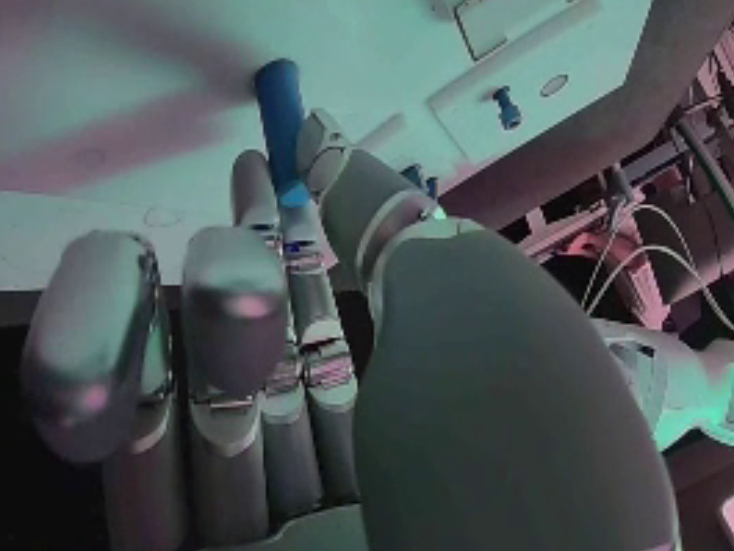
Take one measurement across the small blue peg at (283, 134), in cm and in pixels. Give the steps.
Real size ≈ 4.7 cm
Opposite edges: (273, 62), (294, 205)
Size in pixels = √((294 − 273)² + (205 − 62)²) = 145 px
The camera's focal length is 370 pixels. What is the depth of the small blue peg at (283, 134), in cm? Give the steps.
Distance from the camera = focal length × real size / size in pixels = 370 × 4.7 / 145 = 12.0 cm
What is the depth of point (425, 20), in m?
0.15
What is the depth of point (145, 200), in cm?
16.5
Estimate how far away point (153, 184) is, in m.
0.16
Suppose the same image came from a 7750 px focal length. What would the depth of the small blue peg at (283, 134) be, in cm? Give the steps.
Distance from the camera = focal length × real size / size in pixels = 7750 × 4.7 / 145 = 251.2 cm
